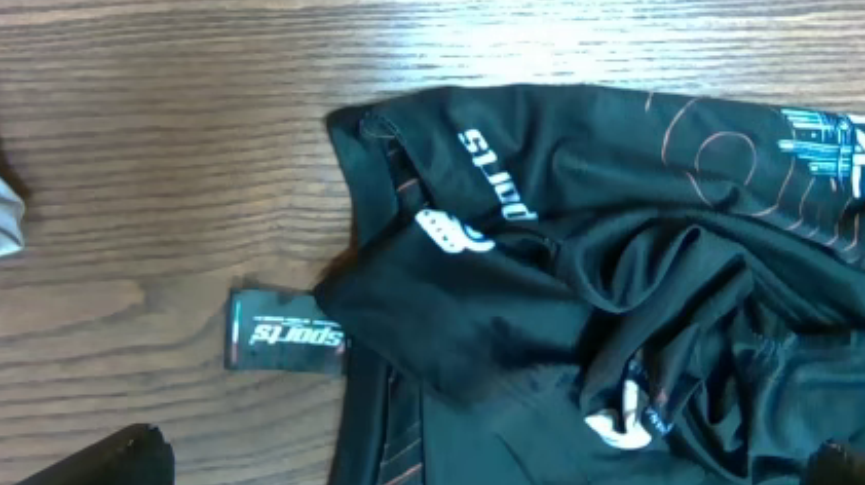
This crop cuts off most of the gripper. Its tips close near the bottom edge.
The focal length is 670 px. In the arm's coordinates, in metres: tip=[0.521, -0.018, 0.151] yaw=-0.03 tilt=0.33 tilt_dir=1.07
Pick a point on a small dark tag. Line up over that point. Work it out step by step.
Small dark tag: at (286, 333)
Spot straight below the gripper: (423, 256)
Offset right in the image ≈ -0.049 m
Offset up in the image ≈ -0.029 m
Image right, in the arm's axes = (cos(yaw), sin(yaw)) = (cos(-0.03), sin(-0.03)) = (1.000, -0.030)
Image up, in the arm's axes = (-sin(yaw), cos(yaw)) = (0.030, 1.000)
Move = offset right × image right + offset up × image up = -0.049 × (1.000, -0.030) + (-0.029) × (0.030, 1.000) = (-0.050, -0.028) m
Target = tip + move = (0.521, -0.018) + (-0.050, -0.028) = (0.471, -0.046) m
Length of the move = √((-0.050)² + (-0.028)²) = 0.057 m
Lined up to begin with (within 0.02 m)? 0.057 ≥ 0.02, so no
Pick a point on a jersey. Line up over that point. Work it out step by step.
Jersey: at (716, 350)
Spot straight below the gripper: (423, 256)
Offset right in the image ≈ 0.115 m
Offset up in the image ≈ -0.040 m
Image right, in the arm's axes = (cos(yaw), sin(yaw)) = (cos(-0.03), sin(-0.03)) = (1.000, -0.030)
Image up, in the arm's axes = (-sin(yaw), cos(yaw)) = (0.030, 1.000)
Move = offset right × image right + offset up × image up = 0.115 × (1.000, -0.030) + (-0.040) × (0.030, 1.000) = (0.114, -0.043) m
Target = tip + move = (0.521, -0.018) + (0.114, -0.043) = (0.635, -0.061) m
Length of the move = √(0.114² + (-0.043)²) = 0.122 m
Lined up to begin with (within 0.02 m)? 0.122 ≥ 0.02, so no
